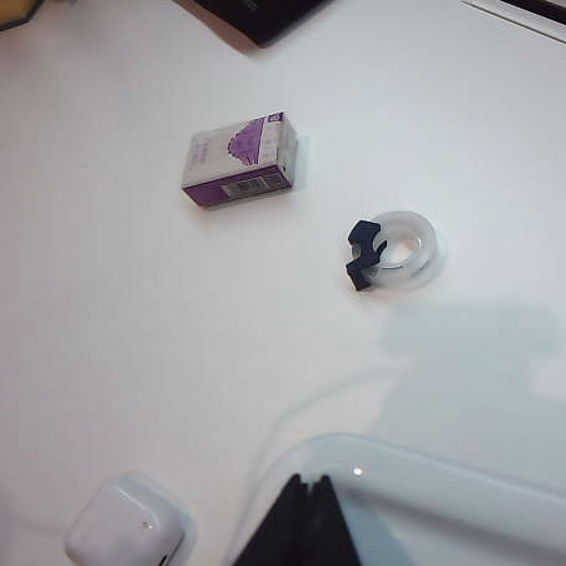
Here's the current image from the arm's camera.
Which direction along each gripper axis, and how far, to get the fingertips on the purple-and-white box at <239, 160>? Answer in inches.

Left: 3 in / down: 2 in / forward: 12 in

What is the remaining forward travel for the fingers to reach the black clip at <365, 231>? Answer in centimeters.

24 cm

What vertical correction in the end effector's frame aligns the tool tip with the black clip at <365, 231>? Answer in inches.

Down: 3 in

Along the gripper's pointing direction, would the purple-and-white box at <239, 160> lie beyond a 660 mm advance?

Nope

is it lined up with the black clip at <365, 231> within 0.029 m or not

Nope

